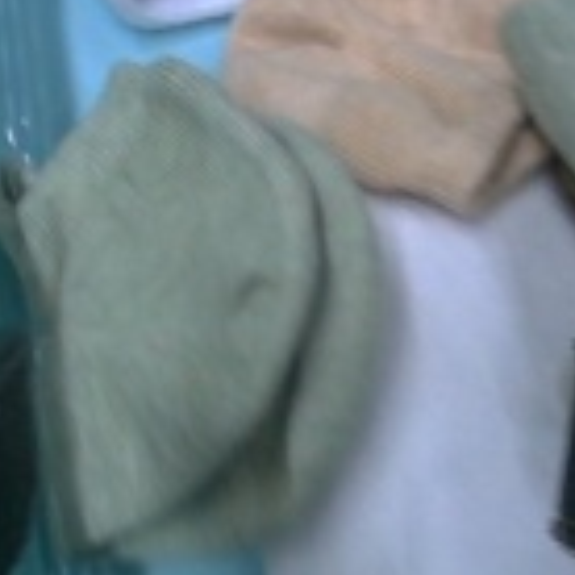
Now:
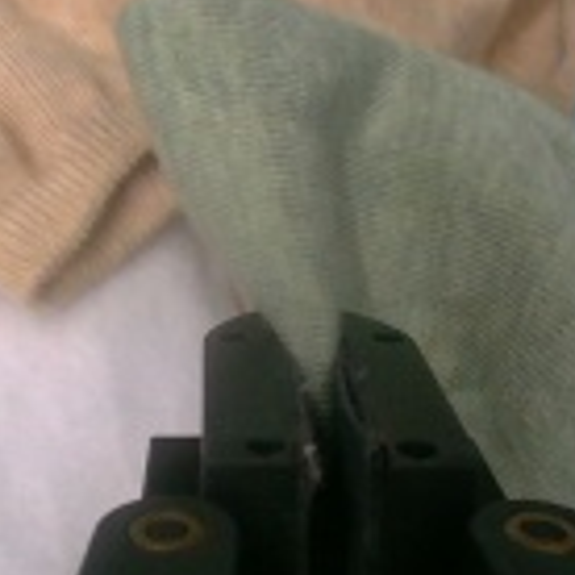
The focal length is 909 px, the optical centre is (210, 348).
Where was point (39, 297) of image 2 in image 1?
[467, 205]
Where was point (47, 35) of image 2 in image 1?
[430, 48]
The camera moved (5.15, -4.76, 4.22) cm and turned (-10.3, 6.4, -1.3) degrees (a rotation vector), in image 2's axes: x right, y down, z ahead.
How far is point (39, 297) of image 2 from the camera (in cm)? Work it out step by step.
Match in image 1: (467, 205)
Lens distortion: small
Corrected for the turn = (467, 205) rotated by (10.3, -6.4, 1.3) degrees = (374, 42)
Disparity in x = 374 - 39 = 335 px
Pixels from centre = 374 - 210 = 164 px
Depth = (focal length * move right - pixels from centre * move ahead) / disparity = (909 * 5.15 - 164 * 4.22) / 335 = (4681.35 - 692.08) / 335 = 3989.27 / 335 = 11.9 cm
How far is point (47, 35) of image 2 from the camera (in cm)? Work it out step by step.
Match in image 1: (430, 48)
Lens distortion: small
Corrected for the turn = (430, 48) rotated by (10.3, -6.4, 1.3) degrees = (347, -133)
Disparity in x = 347 - 47 = 300 px
Pixels from centre = 347 - 210 = 137 px
Depth = (focal length * move right - pixels from centre * move ahead) / disparity = (909 * 5.15 - 137 * 4.22) / 300 = (4681.35 - 578.14) / 300 = 4103.21 / 300 = 13.7 cm
